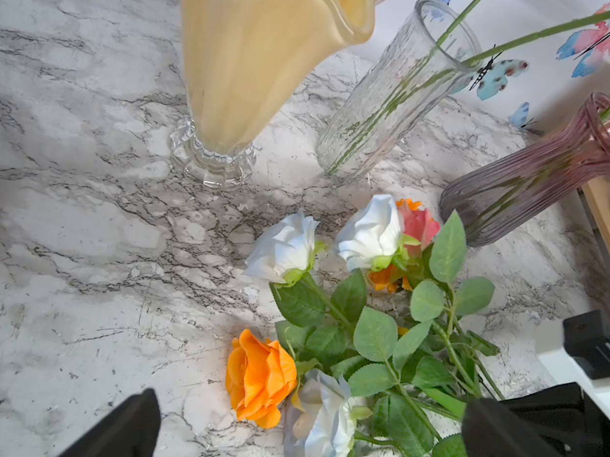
* **camera-to-surface at <311, 313> distance:** 31.4 cm
* **depth at the surface at <569, 298>:** 55.4 cm
* **depth reading for the surface at <216, 180>:** 34.5 cm
* **the surface at <83, 123> camera depth:** 31.2 cm
* **the surface at <76, 399>/the surface at <336, 282> farther from lens:** The surface at <336, 282>
* **Euclidean the surface at <83, 123>–the surface at <569, 298>:** 72.8 cm
* **the surface at <208, 383> observed depth:** 28.0 cm
